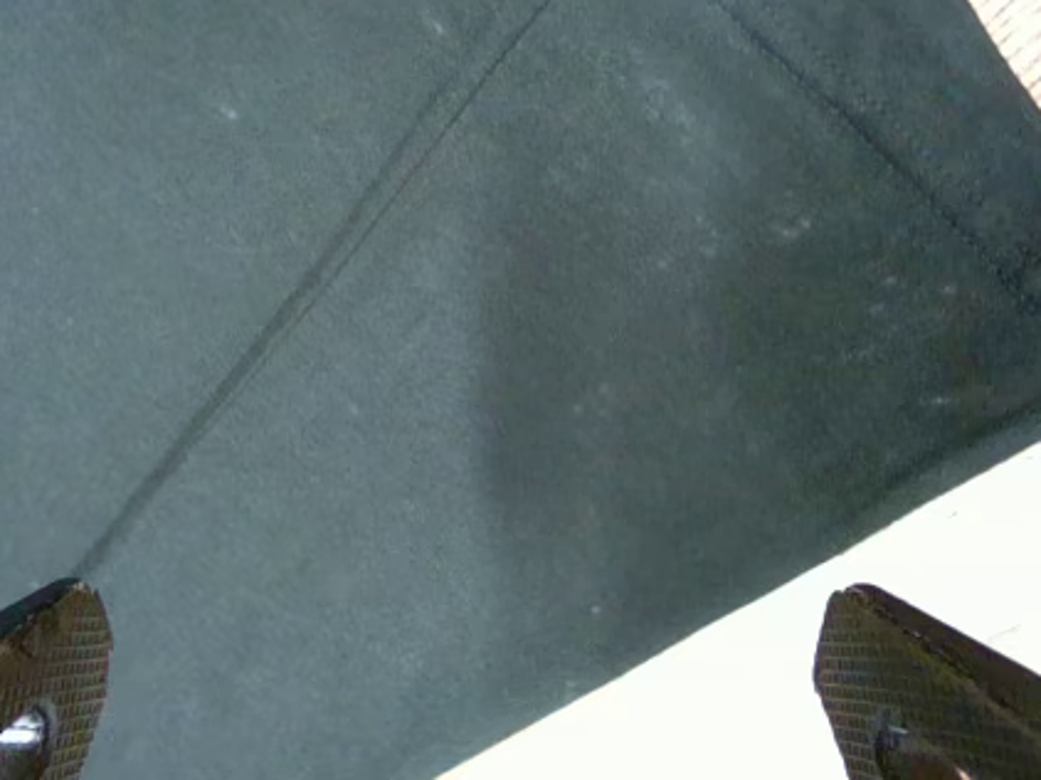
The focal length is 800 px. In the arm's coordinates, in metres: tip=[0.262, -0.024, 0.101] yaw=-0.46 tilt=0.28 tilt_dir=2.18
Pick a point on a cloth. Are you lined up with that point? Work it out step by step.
Cloth: pixel (388, 270)
Where the gripper would land: (575, 344)
Offset right in the image ≈ -0.049 m
Offset up in the image ≈ 0.016 m
Image right, in the arm's axes = (cos(yaw), sin(yaw)) = (cos(-0.46), sin(-0.46)) = (0.896, -0.444)
Image up, in the arm's axes = (-sin(yaw), cos(yaw)) = (0.444, 0.896)
Move = offset right × image right + offset up × image up = -0.049 × (0.896, -0.444) + 0.016 × (0.444, 0.896) = (-0.037, 0.036) m
New position = tip + move = (0.262, -0.024) + (-0.037, 0.036) = (0.225, 0.012) m
Distance to move = √((-0.037)² + 0.036²) = 0.052 m
Lined up (within 0.02 m)? 0.052 ≥ 0.02, so no
